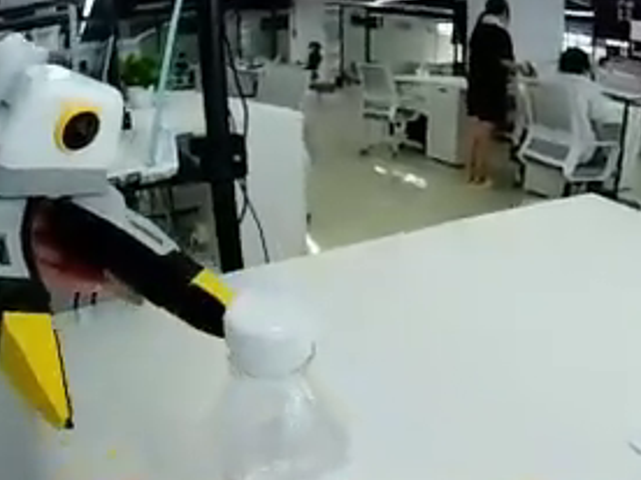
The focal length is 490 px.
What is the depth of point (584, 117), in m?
2.492
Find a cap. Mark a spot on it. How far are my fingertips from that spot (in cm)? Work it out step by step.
Where the fingertips would meet: pixel (360, 476), depth ≈ 12.8 cm
Cap: pixel (270, 332), depth ≈ 16.3 cm
Ahead = object depth - fingertip depth = 16.3 - 12.8 = 3.5 cm
Right of the fingertips ≈ -2.8 cm
Down from the fingertips ≈ -3.6 cm
Straight-line distance = sqrt(ahead^2 + right^2 + down^2) = sqrt(3.5^2 + (-2.8)^2 + (-3.6)^2) = 5.7 cm
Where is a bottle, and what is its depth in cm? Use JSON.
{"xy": [284, 444], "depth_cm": 17.5}
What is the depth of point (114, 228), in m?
0.250
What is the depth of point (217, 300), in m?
0.256
